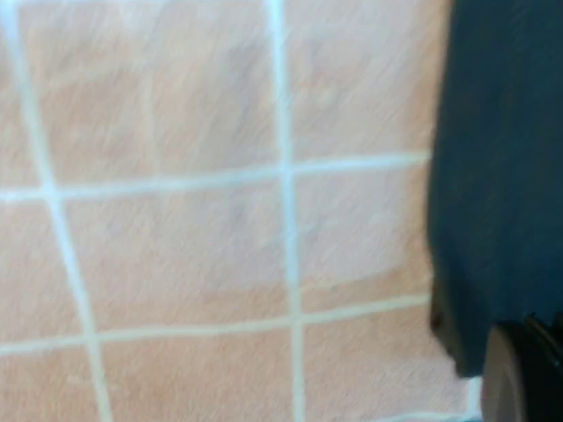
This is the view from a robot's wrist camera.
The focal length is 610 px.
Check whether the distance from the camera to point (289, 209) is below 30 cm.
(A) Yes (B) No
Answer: (A)
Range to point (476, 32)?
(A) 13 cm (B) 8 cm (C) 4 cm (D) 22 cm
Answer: (A)
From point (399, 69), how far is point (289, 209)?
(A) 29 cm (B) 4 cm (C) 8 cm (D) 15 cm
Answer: (B)
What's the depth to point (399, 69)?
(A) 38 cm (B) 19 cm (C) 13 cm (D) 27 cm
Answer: (C)
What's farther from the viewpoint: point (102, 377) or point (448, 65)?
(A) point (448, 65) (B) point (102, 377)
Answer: (B)
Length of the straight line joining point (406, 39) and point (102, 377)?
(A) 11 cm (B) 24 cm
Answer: (A)
